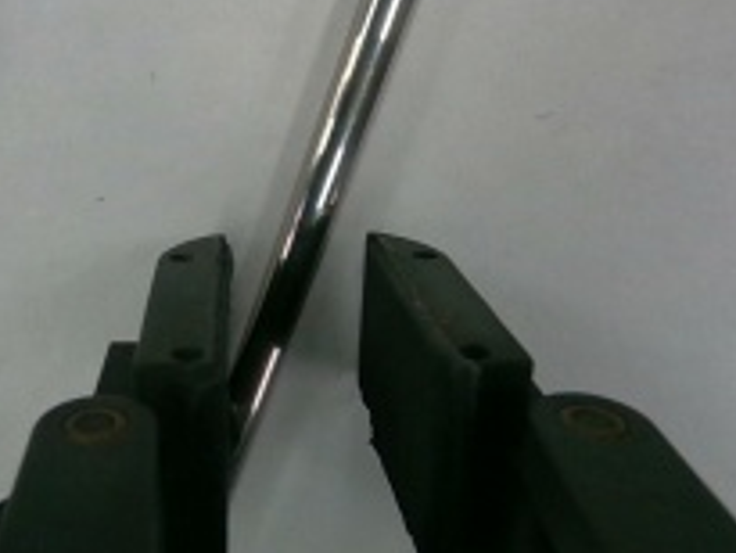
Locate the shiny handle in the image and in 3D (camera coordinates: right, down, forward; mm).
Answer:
(371,44), at (0, -32, 109)

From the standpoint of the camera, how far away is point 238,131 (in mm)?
107

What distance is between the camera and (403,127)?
4.39 inches

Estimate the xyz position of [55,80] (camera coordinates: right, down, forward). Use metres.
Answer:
(-0.043, -0.027, 0.102)

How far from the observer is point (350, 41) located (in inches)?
4.25

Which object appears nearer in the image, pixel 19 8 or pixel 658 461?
pixel 658 461

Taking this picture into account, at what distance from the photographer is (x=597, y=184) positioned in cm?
11.8

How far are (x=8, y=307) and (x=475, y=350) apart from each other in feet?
0.224

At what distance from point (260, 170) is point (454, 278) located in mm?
36

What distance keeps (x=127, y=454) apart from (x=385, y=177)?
0.205 ft

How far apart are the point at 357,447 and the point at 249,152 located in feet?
0.152

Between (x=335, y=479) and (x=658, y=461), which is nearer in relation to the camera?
(x=658, y=461)

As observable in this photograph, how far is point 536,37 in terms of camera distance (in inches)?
4.43

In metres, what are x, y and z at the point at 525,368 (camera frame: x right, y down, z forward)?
(0.014, 0.008, 0.074)

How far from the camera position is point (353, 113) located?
0.110m

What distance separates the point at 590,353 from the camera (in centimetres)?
12.2

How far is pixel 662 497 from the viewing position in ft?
0.210

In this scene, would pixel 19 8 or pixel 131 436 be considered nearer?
pixel 131 436
